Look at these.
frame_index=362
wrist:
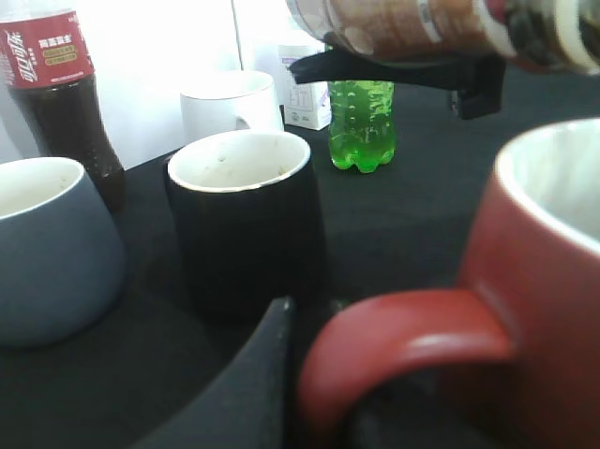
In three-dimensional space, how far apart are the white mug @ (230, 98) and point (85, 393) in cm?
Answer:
It's about 22.7 centimeters.
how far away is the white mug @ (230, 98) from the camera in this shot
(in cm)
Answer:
Its depth is about 35.8 centimeters.
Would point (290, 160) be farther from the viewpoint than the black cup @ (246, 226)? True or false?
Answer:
true
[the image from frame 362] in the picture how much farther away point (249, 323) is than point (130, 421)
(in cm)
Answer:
4.4 centimeters more distance.
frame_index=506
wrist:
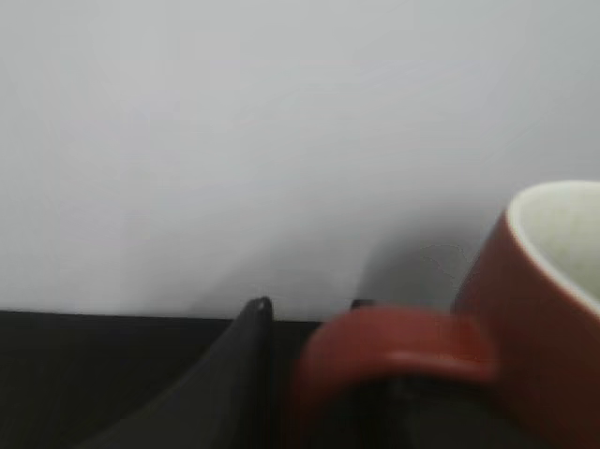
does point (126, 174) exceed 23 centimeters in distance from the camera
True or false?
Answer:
false
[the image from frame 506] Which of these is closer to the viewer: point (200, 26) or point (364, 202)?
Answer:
It looks like point (200, 26) is nearer.
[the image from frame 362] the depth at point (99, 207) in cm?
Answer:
Somewhere near 26.5 centimeters.
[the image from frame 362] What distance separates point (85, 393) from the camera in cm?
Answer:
That's 22.2 centimeters.
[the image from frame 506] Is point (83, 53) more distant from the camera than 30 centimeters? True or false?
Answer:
false
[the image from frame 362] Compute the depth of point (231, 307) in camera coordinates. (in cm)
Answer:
Somewhere near 24.8 centimeters.
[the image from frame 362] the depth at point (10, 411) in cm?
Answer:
The camera is 21.8 centimeters from point (10, 411).
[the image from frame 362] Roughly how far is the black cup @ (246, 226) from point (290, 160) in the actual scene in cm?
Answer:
It comes to 6.3 centimeters.
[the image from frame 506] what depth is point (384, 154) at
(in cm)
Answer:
15.8 centimeters, roughly.
